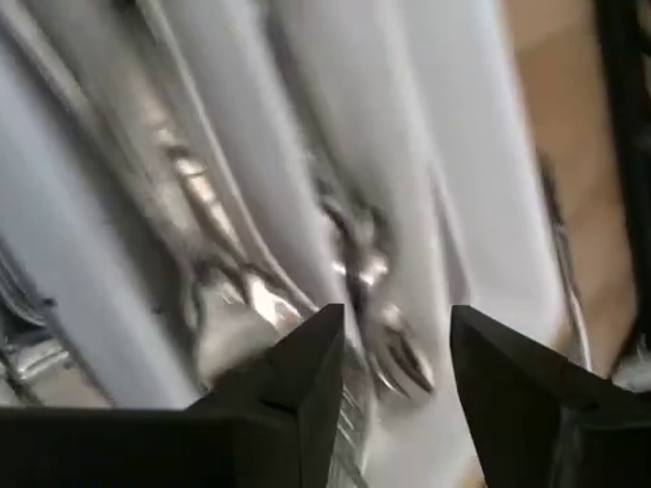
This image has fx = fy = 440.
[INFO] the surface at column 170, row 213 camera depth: 0.13 meters
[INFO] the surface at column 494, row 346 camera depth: 0.08 meters
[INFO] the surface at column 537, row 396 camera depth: 0.06 meters
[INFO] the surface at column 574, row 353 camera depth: 0.36 meters
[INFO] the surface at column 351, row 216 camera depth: 0.17 meters
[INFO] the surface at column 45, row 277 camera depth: 0.11 meters
